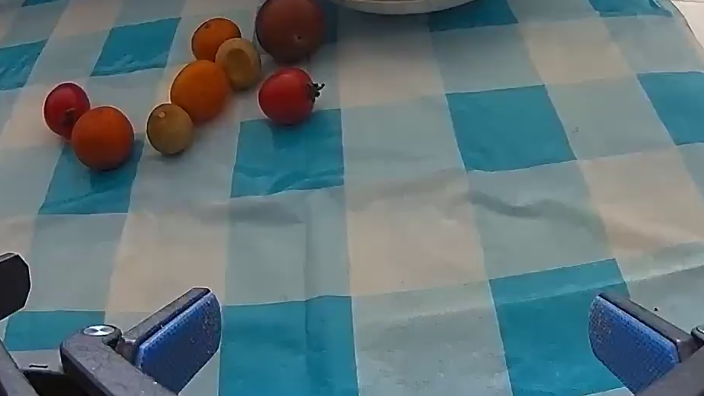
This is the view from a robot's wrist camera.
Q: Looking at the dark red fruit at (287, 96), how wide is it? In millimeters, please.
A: 30mm.
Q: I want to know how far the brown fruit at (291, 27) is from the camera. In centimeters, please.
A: 31.0cm.
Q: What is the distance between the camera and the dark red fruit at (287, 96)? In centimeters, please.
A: 28.1cm.
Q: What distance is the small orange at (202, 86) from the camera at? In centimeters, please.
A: 28.7cm.
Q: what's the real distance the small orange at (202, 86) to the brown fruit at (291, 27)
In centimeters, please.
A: 6.1cm.
